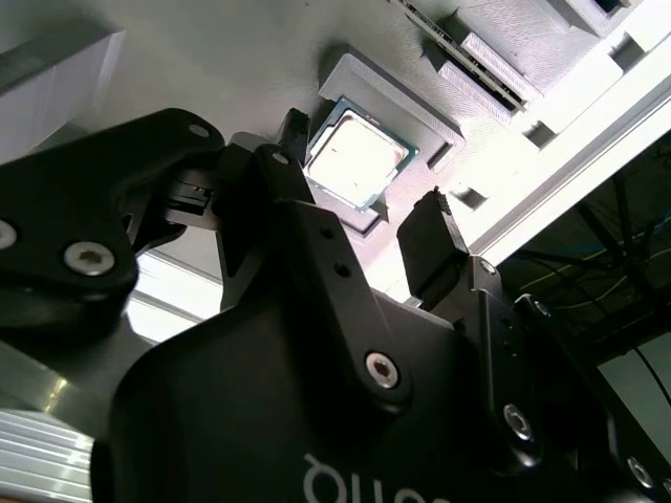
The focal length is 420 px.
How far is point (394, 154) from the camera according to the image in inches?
6.38

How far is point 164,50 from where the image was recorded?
150mm

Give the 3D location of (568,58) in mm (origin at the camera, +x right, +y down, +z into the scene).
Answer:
(86, -70, 150)

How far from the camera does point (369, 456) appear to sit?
0.06m

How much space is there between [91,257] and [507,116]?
0.13 m

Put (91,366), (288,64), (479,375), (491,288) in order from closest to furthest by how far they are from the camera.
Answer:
(91,366) → (479,375) → (491,288) → (288,64)

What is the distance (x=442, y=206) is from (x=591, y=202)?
1207 mm

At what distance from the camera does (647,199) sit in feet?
3.85

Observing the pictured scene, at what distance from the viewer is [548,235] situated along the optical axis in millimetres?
1217

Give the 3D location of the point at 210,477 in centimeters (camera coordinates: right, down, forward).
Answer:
(-1.5, 2.8, 5.1)

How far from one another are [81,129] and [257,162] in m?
0.11

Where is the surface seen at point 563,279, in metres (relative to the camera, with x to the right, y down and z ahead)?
(0.760, 0.096, 1.362)

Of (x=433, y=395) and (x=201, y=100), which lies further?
(x=201, y=100)

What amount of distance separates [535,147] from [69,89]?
181mm

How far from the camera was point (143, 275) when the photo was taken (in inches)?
9.24

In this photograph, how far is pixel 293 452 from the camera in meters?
0.06

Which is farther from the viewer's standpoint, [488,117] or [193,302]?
[193,302]

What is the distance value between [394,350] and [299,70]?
0.12 meters

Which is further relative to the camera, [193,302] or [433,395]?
[193,302]

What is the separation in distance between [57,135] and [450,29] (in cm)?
16.1

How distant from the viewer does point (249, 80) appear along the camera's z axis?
6.17 inches

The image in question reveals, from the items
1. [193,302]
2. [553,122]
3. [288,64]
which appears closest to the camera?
[288,64]

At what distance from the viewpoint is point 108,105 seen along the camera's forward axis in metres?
0.16
